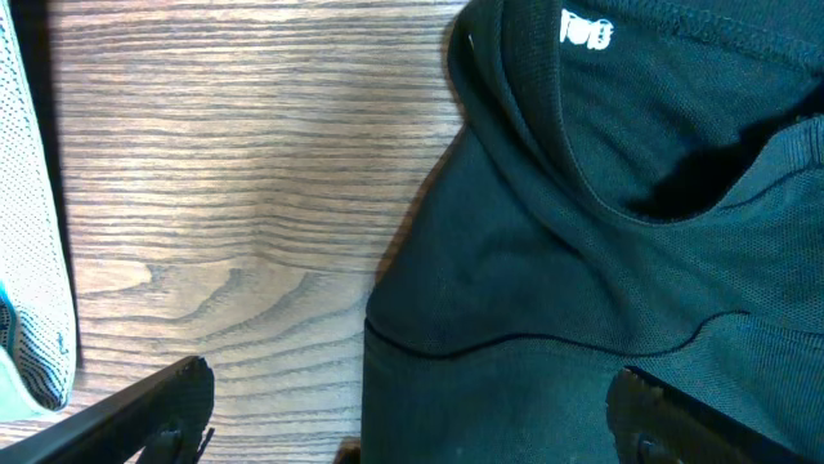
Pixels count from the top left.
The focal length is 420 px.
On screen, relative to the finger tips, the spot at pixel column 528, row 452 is lower.
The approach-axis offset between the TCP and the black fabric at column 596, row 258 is 2.3 inches.
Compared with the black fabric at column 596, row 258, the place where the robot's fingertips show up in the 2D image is lower.
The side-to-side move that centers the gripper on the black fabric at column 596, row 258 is 2.6 inches to the right.
